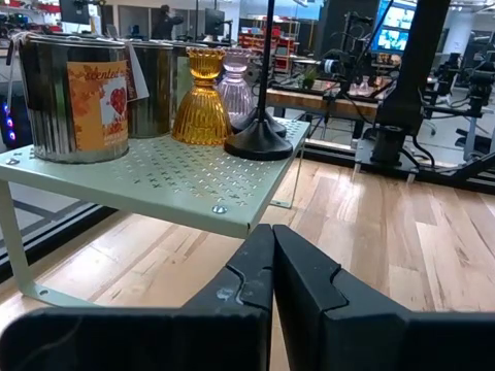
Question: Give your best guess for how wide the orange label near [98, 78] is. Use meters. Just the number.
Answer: 0.043

